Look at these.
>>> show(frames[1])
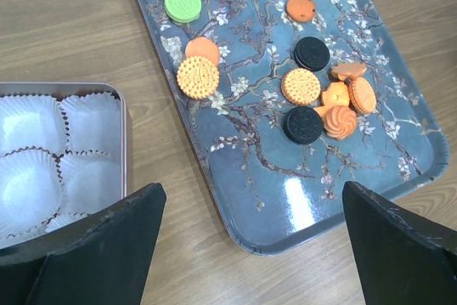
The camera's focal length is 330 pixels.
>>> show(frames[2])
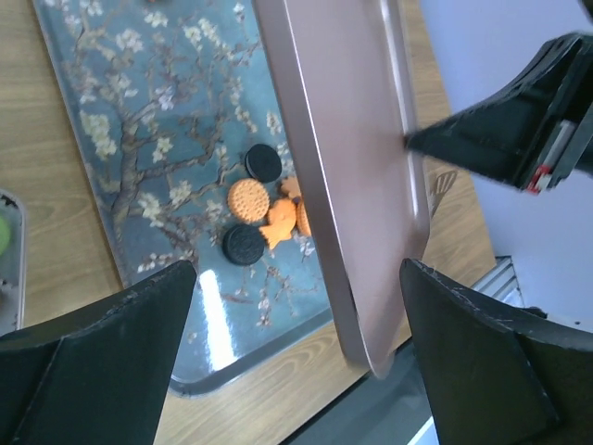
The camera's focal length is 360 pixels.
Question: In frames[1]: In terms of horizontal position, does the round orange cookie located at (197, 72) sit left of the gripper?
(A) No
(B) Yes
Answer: (B)

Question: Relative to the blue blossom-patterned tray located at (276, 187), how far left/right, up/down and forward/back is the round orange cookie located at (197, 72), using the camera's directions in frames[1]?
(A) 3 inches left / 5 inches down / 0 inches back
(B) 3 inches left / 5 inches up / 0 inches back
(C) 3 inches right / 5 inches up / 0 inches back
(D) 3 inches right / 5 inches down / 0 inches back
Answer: (B)

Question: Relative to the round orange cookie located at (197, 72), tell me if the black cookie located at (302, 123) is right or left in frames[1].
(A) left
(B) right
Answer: (B)

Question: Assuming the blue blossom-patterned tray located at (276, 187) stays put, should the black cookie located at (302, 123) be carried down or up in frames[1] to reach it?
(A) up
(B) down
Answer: (B)

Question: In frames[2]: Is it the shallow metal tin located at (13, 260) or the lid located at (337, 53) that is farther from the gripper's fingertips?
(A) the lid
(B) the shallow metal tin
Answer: (B)

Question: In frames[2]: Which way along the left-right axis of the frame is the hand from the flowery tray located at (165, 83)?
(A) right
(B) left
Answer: (A)

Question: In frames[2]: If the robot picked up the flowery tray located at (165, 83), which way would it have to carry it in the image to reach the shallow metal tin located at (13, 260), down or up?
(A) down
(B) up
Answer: (A)

